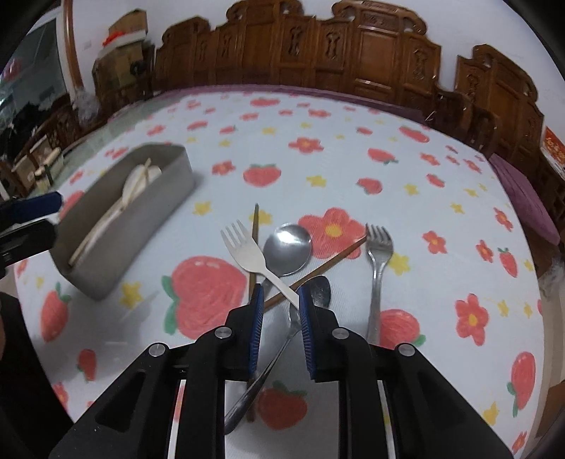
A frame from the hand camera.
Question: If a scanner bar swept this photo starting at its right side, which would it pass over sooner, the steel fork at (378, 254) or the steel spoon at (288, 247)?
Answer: the steel fork

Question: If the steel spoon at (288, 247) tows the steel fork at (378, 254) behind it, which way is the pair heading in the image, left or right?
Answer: left

